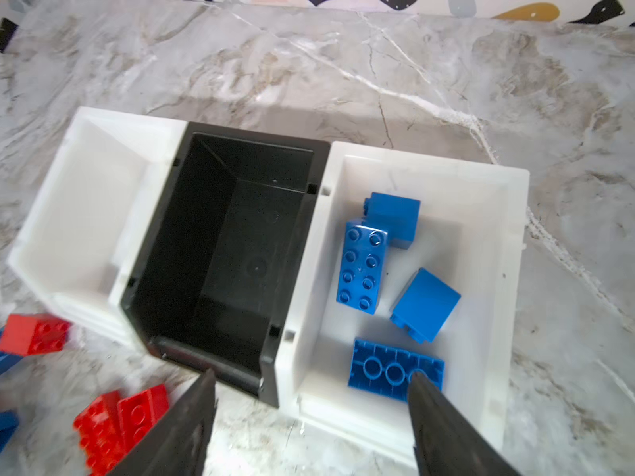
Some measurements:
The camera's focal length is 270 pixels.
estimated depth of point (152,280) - 197 mm
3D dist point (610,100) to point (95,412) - 516 mm
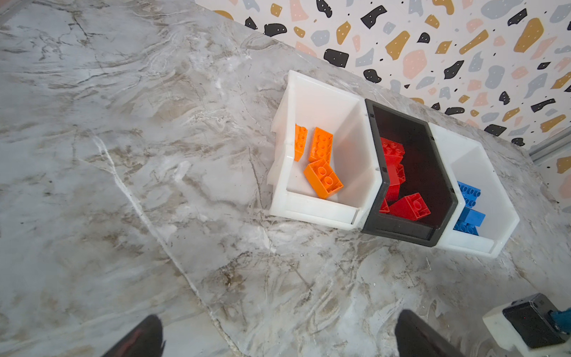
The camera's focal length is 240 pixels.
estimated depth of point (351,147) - 347 mm
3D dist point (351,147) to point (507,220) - 254 mm
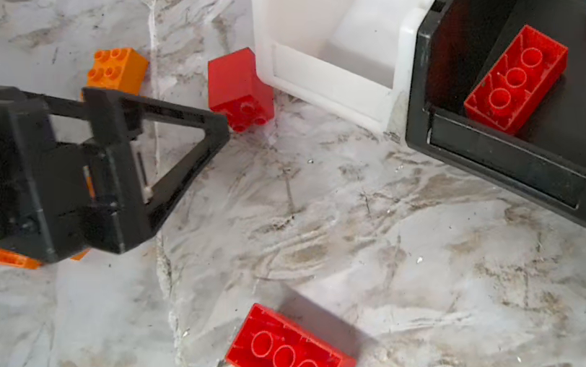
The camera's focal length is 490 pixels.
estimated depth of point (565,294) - 235 mm
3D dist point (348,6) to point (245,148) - 126 mm
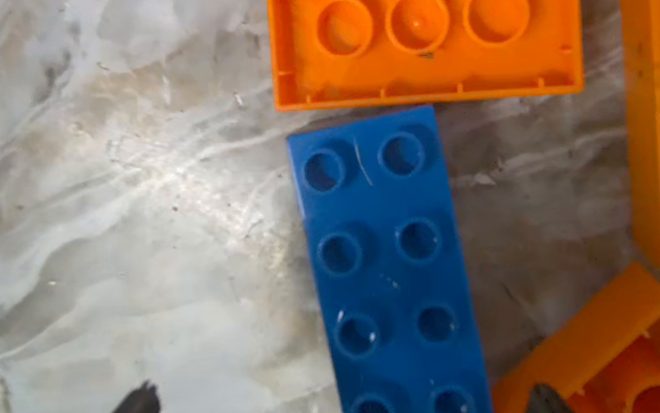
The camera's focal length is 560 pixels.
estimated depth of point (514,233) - 133 mm
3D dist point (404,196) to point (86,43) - 90 mm
